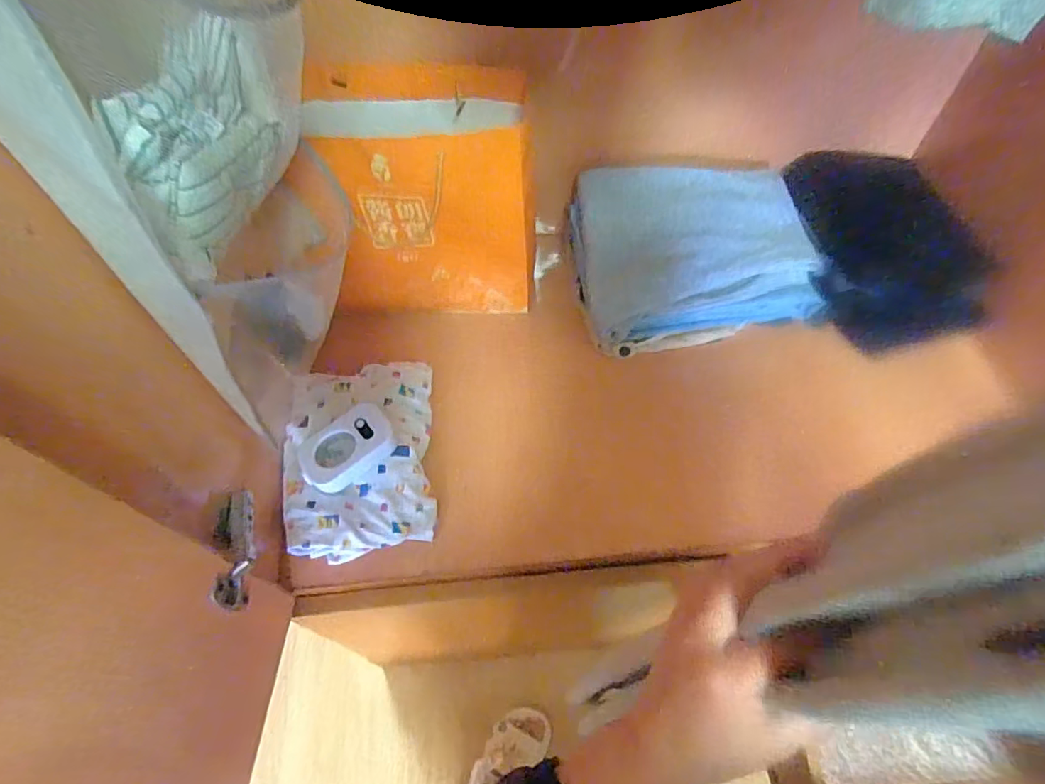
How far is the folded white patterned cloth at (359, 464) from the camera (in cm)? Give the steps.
Opposite edges: (363, 367), (361, 556)
Real span ≈ 23.8 cm
Span in the image = sqrt((363 - 361)^2 + (556 - 367)^2) = 189 px
Focal length ≈ 550 px
Depth = focal length * real span / span in the image = 550 * 23.8 / 189 = 69.3 cm
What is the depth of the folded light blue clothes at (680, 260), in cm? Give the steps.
Opposite edges: (571, 257), (822, 257)
Real span ≈ 36.1 cm
Span in the image = 822 - 571 = 251 px
Depth = focal length * real span / span in the image = 550 * 36.1 / 251 = 79.1 cm
